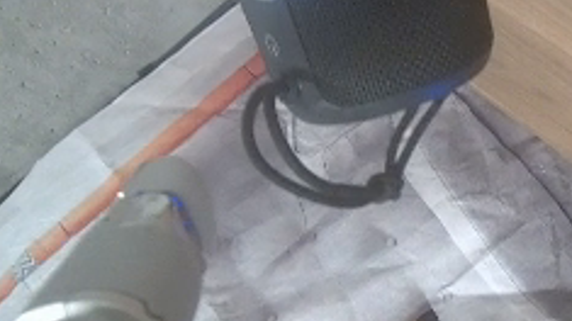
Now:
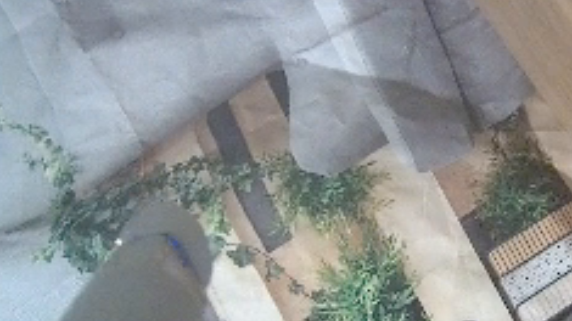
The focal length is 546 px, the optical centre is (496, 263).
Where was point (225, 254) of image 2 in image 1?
out of view
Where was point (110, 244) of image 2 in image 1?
out of view
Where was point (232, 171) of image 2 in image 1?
out of view
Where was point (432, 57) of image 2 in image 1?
out of view
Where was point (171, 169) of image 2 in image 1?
out of view
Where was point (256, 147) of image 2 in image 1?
out of view
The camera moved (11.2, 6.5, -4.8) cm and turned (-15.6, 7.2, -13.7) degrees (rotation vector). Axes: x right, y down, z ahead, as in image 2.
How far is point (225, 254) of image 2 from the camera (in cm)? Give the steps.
Match in image 1: out of view, so can't triangulate
Estimated depth ~ 56.1 cm
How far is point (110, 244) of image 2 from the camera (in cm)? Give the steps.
Match in image 1: out of view, so can't triangulate
Estimated depth ~ 55.6 cm
